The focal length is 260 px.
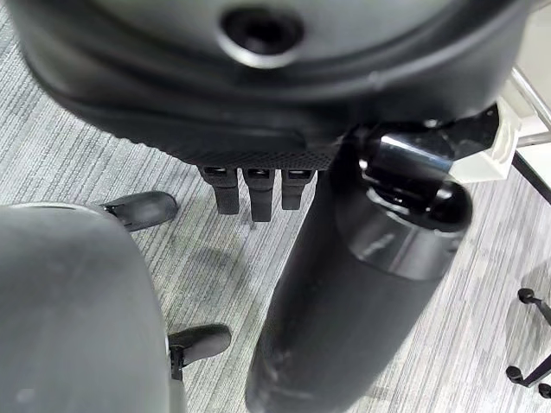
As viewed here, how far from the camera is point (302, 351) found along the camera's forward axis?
0.078m

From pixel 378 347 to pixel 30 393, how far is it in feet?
0.450

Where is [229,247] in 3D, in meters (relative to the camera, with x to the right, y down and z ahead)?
(-0.095, 0.086, 0.548)

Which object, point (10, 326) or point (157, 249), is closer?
point (10, 326)

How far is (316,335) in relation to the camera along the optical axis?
7.4 centimetres

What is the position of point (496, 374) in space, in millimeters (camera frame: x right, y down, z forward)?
(745, 568, 822)

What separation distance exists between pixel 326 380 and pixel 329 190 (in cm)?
5.8

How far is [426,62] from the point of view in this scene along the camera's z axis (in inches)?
1.83

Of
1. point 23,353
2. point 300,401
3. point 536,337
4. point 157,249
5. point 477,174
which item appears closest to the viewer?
point 300,401

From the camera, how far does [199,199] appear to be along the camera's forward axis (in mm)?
530

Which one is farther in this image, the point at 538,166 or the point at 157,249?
the point at 538,166

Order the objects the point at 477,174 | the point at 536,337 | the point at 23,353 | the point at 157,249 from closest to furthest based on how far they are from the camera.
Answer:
the point at 23,353 < the point at 157,249 < the point at 477,174 < the point at 536,337

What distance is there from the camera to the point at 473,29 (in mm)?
42

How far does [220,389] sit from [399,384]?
1.565 ft

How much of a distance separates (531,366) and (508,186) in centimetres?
68.9

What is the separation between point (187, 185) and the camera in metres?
0.523

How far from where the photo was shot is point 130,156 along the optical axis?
0.494 m

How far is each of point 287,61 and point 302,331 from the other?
7.0 centimetres

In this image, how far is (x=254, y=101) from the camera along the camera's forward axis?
0.181ft

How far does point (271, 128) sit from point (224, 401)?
657mm

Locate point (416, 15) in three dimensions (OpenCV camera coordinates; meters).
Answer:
(0.023, -0.032, 0.044)

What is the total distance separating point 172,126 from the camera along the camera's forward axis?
62 millimetres
